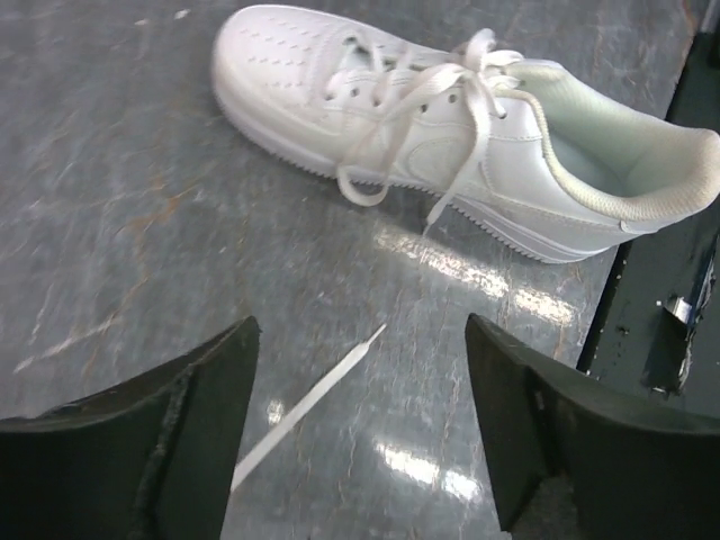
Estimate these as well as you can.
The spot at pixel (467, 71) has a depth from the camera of 0.200 metres.
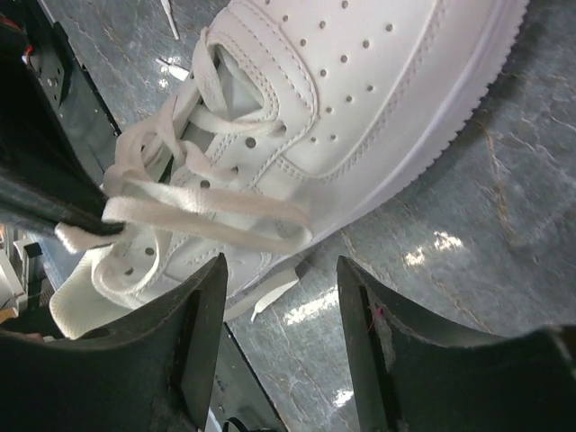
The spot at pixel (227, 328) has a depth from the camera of 0.316 metres.
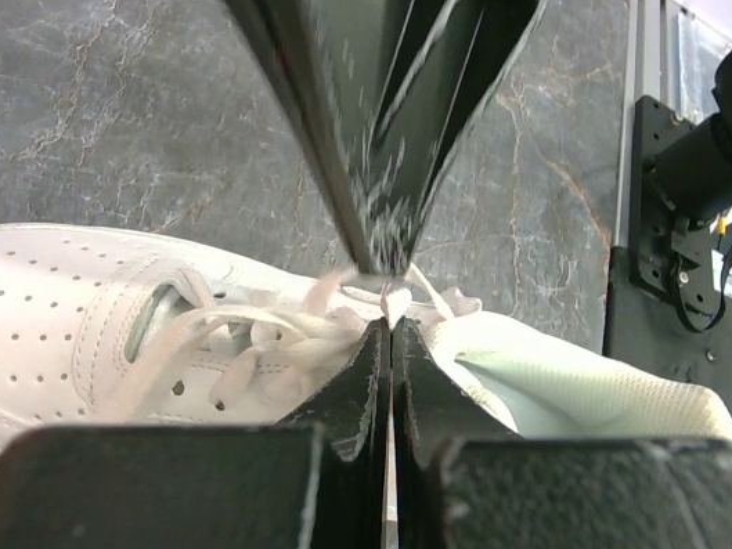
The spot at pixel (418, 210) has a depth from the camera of 0.140 metres.
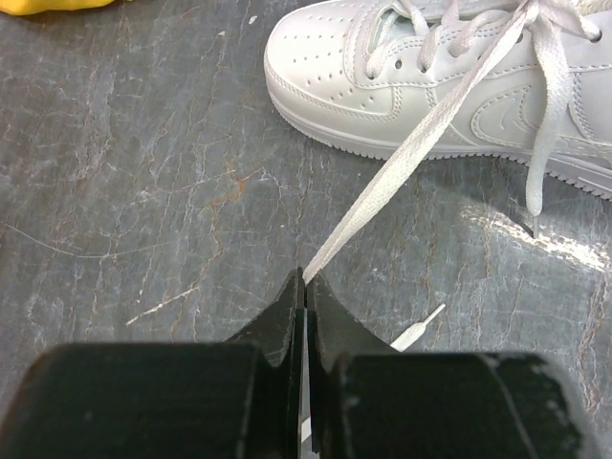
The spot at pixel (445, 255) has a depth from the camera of 0.232 metres.
